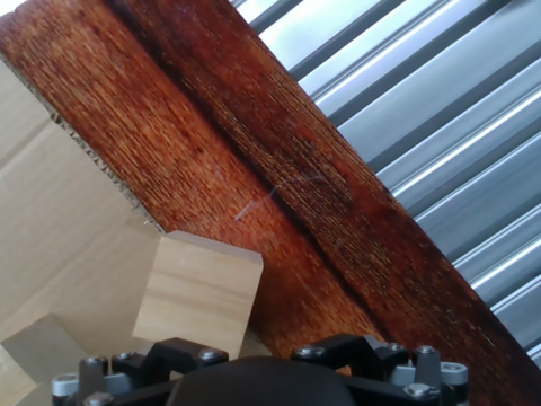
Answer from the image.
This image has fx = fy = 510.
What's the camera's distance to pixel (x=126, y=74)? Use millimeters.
The camera is 341mm from pixel (x=126, y=74).
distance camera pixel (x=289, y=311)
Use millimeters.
Around 349mm.
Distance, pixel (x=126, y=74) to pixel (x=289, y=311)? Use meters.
About 0.194m.
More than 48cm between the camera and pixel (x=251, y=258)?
No.
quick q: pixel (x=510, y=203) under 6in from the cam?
No.
